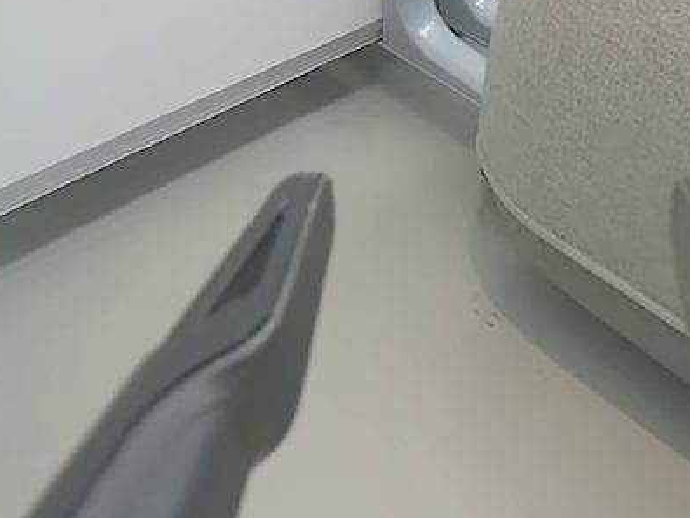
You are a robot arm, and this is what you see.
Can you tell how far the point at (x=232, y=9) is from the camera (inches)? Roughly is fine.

24 in

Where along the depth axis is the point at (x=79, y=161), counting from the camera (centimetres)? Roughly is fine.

61 cm

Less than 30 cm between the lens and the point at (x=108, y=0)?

Nope

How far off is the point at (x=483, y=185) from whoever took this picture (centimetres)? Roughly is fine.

67 cm

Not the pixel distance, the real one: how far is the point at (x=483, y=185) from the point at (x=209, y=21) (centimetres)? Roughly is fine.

24 cm

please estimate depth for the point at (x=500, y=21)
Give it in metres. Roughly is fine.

0.46 m

